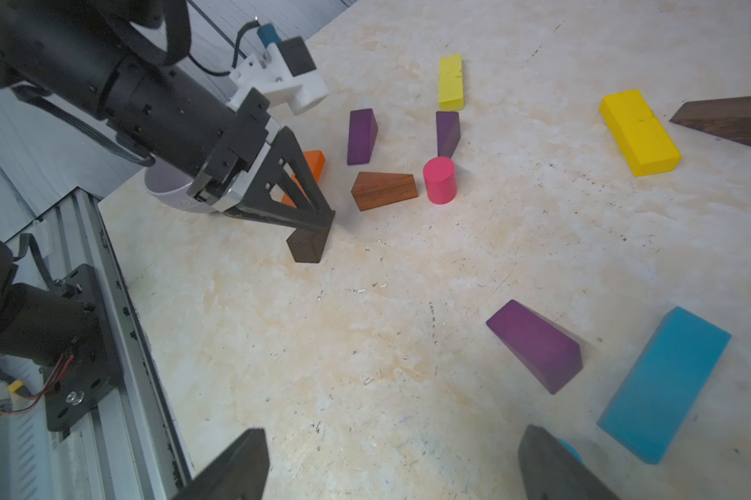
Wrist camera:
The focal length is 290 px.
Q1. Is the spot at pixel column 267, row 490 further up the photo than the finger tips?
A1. No.

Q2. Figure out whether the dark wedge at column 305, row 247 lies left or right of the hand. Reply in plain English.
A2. Relative to the gripper, the dark wedge at column 305, row 247 is on the left.

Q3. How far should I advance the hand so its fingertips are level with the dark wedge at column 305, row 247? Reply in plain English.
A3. Along where the gripper points, the separation between its tips and the dark wedge at column 305, row 247 is 20.2 cm.

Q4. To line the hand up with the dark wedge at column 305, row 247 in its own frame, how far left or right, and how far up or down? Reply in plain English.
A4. To center the dark wedge at column 305, row 247 on the tool axis, the gripper moves 9.1 cm left and 2.2 cm down.

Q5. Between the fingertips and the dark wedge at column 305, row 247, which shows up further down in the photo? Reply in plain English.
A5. The fingertips are further down in the photo.

